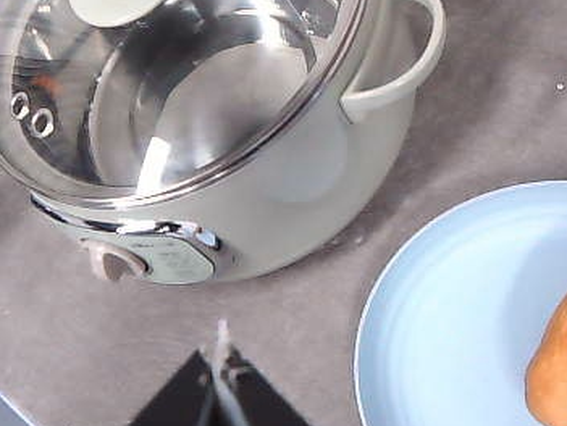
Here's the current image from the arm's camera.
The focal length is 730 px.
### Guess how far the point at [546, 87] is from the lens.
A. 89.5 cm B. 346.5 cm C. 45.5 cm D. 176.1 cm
C

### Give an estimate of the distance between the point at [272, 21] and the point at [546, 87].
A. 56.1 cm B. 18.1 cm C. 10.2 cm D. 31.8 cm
B

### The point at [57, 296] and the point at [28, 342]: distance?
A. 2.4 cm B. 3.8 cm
B

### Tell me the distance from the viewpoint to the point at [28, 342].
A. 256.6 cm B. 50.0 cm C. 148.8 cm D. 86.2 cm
B

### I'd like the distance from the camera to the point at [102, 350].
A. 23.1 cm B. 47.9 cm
B

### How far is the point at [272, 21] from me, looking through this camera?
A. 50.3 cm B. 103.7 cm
A

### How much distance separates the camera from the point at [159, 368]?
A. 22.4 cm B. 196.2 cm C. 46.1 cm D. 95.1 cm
C

